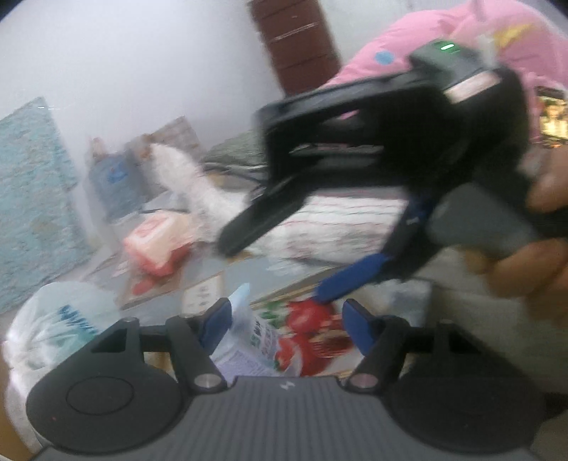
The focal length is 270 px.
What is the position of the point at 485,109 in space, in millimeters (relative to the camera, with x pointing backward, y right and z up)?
(-81, 86, 58)

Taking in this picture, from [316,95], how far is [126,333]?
0.11 meters

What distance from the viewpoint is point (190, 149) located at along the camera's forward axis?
1731mm

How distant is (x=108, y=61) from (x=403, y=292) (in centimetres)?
221.6

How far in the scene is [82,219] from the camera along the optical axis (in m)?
1.36

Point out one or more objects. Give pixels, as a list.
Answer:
- tissue packet (248, 340)

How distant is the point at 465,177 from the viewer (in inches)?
3.84

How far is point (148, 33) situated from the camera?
1423 mm

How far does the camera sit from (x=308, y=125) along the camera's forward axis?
8.9cm

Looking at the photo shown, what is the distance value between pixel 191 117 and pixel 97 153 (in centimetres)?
85.1

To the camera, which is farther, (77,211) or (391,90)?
(77,211)

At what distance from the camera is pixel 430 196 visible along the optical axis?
0.12 meters

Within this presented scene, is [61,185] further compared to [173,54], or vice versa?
[173,54]

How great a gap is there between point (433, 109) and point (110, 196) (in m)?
1.75

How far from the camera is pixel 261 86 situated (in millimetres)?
2380

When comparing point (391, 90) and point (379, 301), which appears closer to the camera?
point (391, 90)

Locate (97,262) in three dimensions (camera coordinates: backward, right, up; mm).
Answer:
(-1464, -1291, -141)

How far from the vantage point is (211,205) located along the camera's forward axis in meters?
0.38
